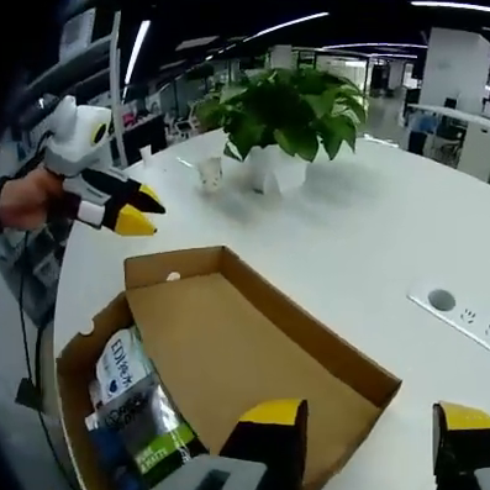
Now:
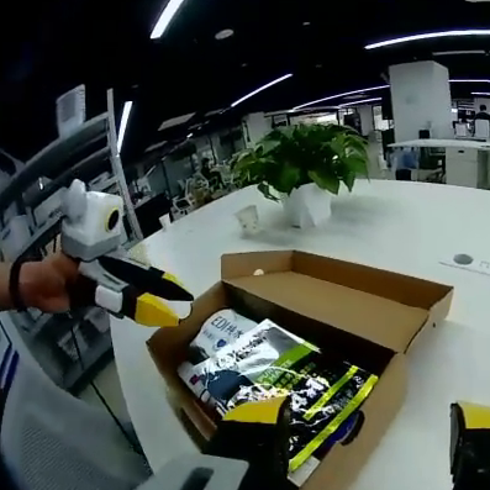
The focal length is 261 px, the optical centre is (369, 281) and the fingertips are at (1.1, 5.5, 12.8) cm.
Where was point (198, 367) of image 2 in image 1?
[91, 415]
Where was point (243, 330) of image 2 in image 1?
[133, 376]
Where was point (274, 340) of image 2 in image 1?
[154, 410]
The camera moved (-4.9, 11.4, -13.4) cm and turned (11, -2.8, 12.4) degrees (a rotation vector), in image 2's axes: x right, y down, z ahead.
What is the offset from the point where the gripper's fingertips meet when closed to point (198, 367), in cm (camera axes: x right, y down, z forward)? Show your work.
In image 1: (91, 415)
Lens distortion: too large to triangulate
Estimated depth ≈ 22.2 cm
Right of the camera ≈ -18.1 cm
Down from the camera ≈ 9.1 cm
Offset = (right, down, depth) − fingertips = (-18.1, 9.1, 22.2) − (1.1, 5.5, 12.8) = (-19.2, 3.6, 9.4) cm
Is that point where the fingertips would close? no
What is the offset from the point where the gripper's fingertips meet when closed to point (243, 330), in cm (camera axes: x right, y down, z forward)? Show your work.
In image 1: (133, 376)
Lens distortion: too large to triangulate
Estimated depth ≈ 28.5 cm
Right of the camera ≈ -15.1 cm
Down from the camera ≈ 5.9 cm
Offset = (right, down, depth) − fingertips = (-15.1, 5.9, 28.5) − (1.1, 5.5, 12.8) = (-16.2, 0.4, 15.7) cm
Is that point where the fingertips would close? no
